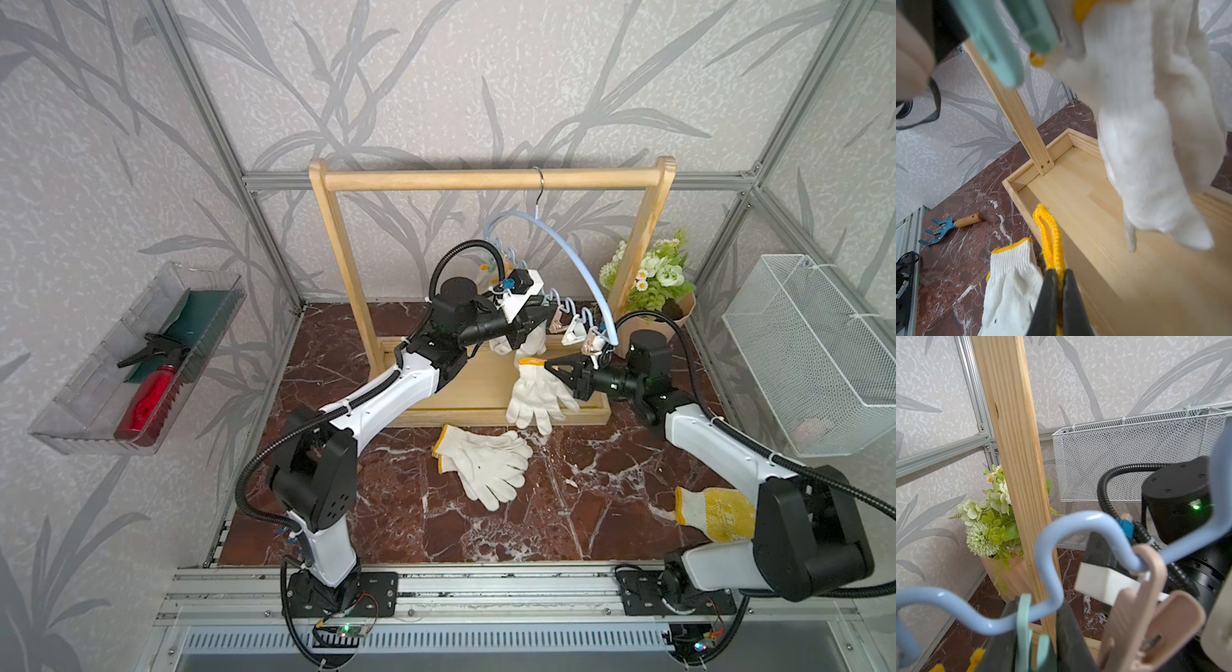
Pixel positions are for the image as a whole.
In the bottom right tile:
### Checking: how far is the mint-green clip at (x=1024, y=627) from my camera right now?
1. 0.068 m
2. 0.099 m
1.

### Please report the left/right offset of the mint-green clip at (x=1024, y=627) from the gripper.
left by 0.005 m

